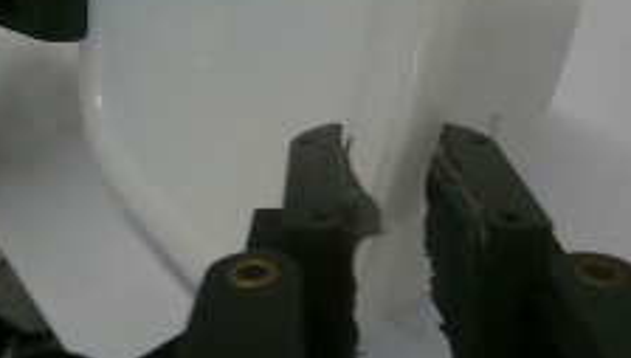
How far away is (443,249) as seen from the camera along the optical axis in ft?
0.29

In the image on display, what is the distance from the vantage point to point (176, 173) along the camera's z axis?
0.17 meters

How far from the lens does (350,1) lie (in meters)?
0.11

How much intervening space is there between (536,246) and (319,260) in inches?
1.03

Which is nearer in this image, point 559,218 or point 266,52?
point 266,52

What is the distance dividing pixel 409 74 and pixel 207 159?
0.08m

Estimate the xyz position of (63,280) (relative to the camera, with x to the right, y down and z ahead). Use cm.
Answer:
(-9.6, 3.9, 24.0)

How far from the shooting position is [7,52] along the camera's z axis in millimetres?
323

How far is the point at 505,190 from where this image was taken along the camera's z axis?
3.22 inches

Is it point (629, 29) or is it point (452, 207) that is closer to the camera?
point (452, 207)

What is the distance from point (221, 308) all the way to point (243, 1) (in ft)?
0.29

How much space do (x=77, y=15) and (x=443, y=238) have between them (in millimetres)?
133

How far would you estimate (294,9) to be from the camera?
122mm

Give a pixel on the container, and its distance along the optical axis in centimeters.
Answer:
[277, 15], 12.7 centimeters

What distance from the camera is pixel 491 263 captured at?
75 mm

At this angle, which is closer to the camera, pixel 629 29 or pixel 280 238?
pixel 280 238

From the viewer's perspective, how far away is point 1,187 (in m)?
0.28

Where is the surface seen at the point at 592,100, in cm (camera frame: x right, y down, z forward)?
(8.4, -2.4, 18.1)
